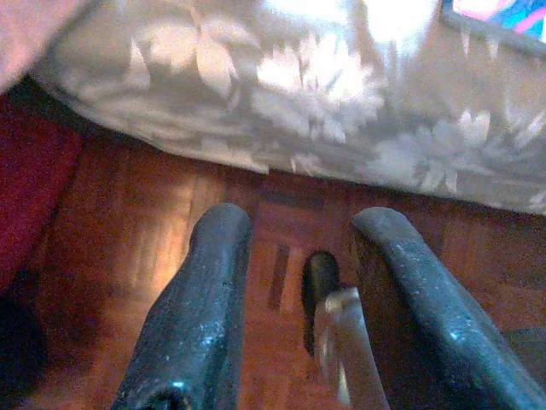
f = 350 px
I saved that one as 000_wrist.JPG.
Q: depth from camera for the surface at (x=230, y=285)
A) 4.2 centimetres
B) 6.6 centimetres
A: B
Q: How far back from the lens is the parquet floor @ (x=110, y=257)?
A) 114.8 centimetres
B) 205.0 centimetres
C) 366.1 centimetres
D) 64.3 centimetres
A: D
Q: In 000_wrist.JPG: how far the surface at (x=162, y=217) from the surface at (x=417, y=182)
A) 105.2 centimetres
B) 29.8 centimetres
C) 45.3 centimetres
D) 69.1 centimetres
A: C
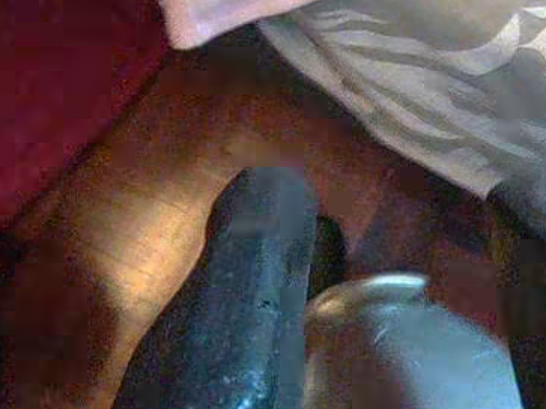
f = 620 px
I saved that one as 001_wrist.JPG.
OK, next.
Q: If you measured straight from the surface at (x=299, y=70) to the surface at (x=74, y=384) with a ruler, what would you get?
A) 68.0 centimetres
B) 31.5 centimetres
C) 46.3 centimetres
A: C
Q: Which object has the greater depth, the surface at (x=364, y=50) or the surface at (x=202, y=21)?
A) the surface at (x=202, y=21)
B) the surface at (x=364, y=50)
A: B
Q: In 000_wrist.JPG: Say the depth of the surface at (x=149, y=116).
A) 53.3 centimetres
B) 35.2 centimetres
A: B
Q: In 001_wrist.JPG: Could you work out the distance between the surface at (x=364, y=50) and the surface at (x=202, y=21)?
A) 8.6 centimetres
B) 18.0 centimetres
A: A
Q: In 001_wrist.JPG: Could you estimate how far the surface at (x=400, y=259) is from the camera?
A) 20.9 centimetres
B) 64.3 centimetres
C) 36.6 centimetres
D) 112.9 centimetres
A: B
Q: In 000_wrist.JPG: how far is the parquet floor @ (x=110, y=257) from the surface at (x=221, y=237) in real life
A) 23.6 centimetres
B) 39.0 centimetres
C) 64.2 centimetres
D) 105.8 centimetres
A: C
